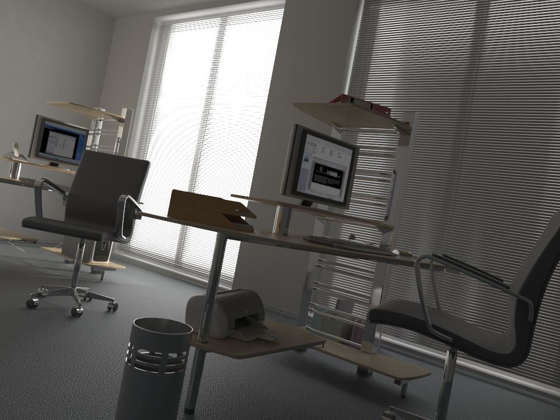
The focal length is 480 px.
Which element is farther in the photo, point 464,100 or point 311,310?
point 464,100

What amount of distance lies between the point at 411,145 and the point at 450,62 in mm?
1247

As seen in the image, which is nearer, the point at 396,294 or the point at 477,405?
the point at 477,405

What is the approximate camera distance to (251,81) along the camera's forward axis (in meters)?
4.91

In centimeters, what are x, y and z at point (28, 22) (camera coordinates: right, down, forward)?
(-284, -213, 549)

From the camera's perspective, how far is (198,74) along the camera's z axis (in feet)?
17.7

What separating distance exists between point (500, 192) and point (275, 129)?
2.06 m

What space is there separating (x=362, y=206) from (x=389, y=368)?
5.50ft

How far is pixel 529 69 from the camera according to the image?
11.1 feet

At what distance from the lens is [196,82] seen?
5.38m

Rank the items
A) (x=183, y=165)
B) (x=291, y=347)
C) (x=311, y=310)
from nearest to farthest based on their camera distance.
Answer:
(x=291, y=347)
(x=311, y=310)
(x=183, y=165)

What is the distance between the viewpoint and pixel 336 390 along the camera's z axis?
248 centimetres

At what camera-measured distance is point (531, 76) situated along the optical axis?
3.35m

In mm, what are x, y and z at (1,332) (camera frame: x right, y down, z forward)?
(-1382, 609, 2405)

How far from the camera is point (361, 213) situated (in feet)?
13.1

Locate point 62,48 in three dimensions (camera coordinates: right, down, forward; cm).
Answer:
(-262, -194, 583)

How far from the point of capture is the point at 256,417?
196 cm

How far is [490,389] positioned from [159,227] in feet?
12.1

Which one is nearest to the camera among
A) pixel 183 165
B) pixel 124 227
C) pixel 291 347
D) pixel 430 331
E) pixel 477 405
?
pixel 430 331

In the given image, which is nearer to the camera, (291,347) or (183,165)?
(291,347)

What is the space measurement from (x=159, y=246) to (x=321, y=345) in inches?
136

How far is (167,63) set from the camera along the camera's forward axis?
5688mm

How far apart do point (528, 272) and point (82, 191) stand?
2.83 metres
